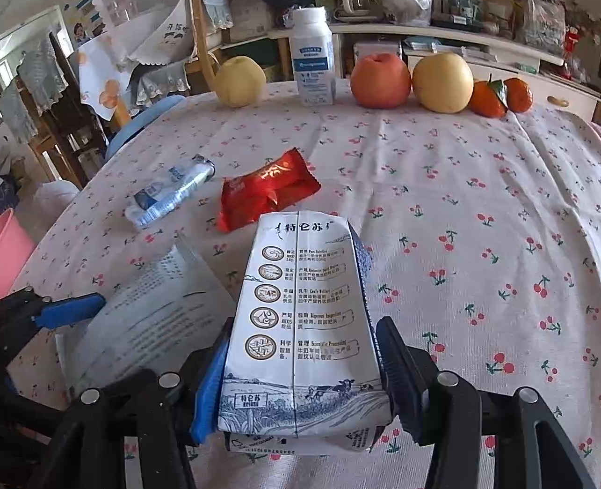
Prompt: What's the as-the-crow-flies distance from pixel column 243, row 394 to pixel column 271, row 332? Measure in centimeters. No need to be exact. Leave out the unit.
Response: 3

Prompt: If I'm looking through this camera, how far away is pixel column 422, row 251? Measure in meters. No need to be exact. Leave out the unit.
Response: 0.18

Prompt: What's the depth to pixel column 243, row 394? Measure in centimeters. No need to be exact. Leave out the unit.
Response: 8

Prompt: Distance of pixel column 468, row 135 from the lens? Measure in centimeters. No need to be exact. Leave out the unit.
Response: 26

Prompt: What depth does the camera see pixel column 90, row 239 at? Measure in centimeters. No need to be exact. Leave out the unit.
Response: 25

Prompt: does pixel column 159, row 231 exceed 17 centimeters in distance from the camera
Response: Yes

